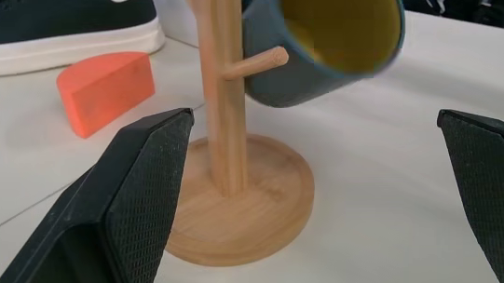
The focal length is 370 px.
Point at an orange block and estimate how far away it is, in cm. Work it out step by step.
Pixel: (101, 87)
Edges: (65, 105), (152, 75)
Size in the image = √((152 - 65)² + (105 - 75)²) = 92 px
True size ≈ 9.2 cm
Distance from the camera = focal length · true size / size in the image = 370 · 9.2 / 92 = 37.0 cm
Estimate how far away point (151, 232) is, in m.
0.072
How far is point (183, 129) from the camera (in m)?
0.095
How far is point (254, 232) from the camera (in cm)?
24.5
